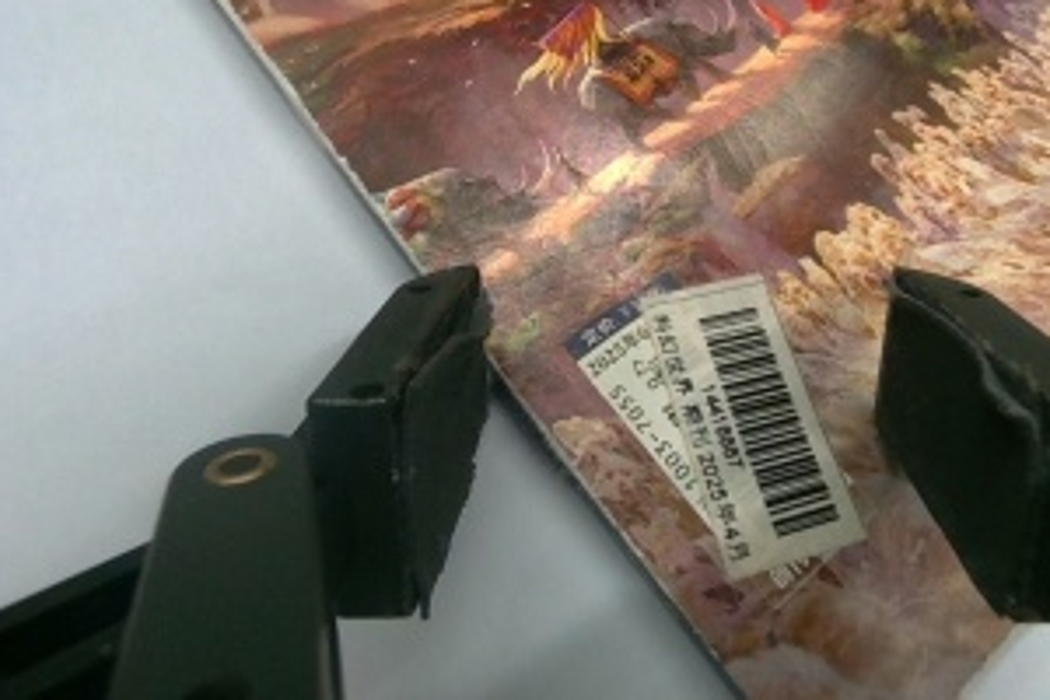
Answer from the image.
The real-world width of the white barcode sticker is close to 20mm.
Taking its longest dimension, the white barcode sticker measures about 41mm.
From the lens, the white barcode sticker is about 110mm away.
